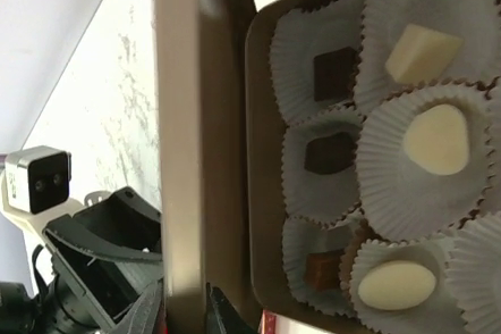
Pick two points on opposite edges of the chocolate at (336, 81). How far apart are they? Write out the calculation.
Real size ~ 2.9 cm
Opposite edges: (336, 50), (336, 100)
Size in pixels = 100 - 50 = 50 px
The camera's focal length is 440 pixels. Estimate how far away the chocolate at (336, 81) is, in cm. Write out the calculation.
Distance = focal length * real size / size in pixels = 440 * 2.9 / 50 = 25.5 cm
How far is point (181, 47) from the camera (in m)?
0.100
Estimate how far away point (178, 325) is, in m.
0.116
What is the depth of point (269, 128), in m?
0.289
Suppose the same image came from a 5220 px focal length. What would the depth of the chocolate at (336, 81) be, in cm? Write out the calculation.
Distance = focal length * real size / size in pixels = 5220 * 2.9 / 50 = 302.8 cm
